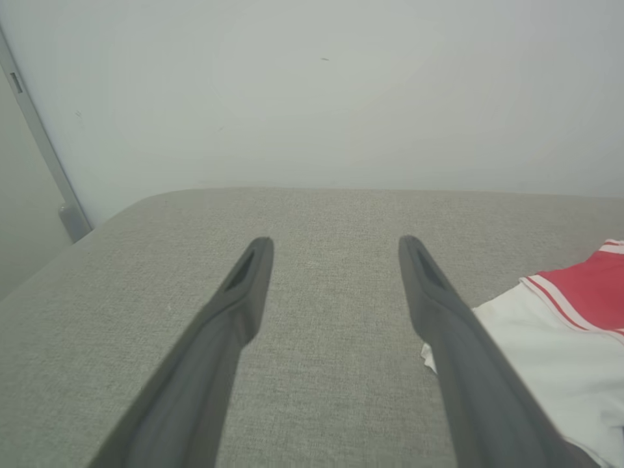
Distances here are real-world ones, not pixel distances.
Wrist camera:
| est. distance the spot at pixel (610, 186) to the spot at pixel (190, 132) | 82.4 cm |
| closest between the spot at pixel (281, 334) and the spot at pixel (610, 186) | the spot at pixel (281, 334) |
| viewer distance to the spot at pixel (190, 132) | 64.8 cm |
| depth to the spot at pixel (400, 185) | 61.7 cm |
